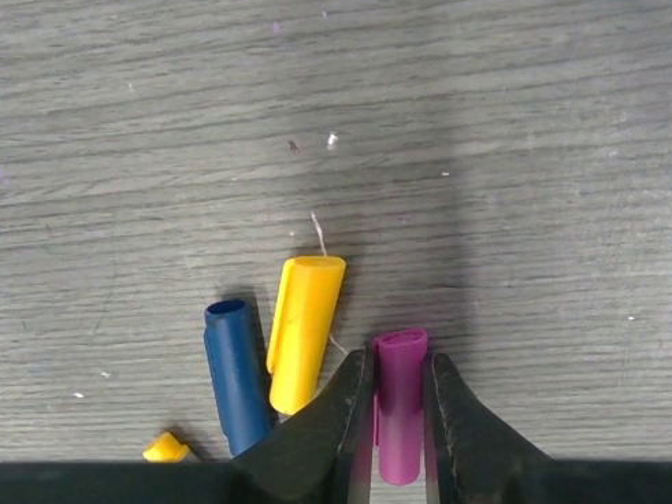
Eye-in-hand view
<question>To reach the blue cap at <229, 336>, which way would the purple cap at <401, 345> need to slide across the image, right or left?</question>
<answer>Left.</answer>
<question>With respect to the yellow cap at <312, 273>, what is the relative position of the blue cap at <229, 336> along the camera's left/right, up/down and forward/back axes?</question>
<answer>Left: 0.9 inches, down: 0.6 inches, forward: 0.3 inches.</answer>
